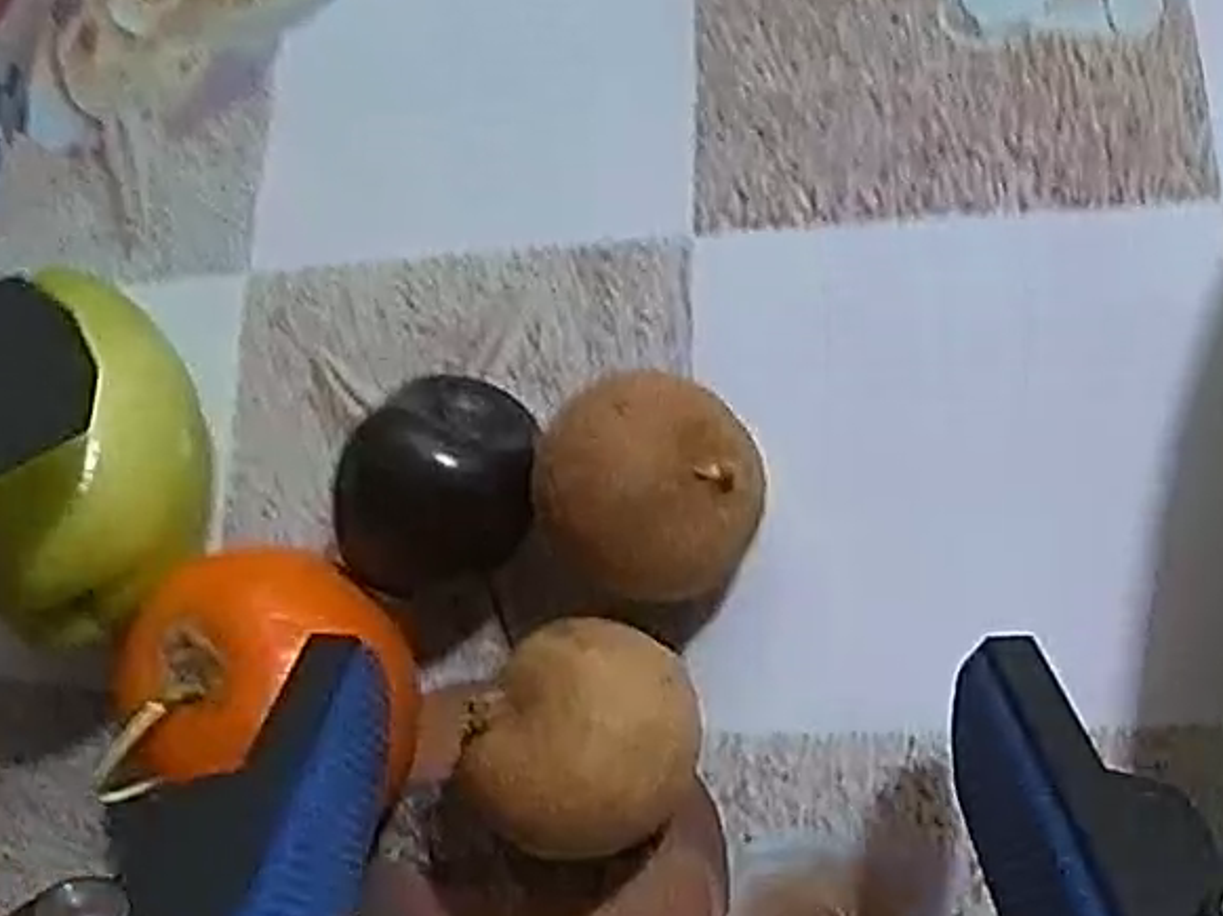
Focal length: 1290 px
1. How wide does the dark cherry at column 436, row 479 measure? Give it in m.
0.023
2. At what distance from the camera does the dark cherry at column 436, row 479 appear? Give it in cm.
14.2
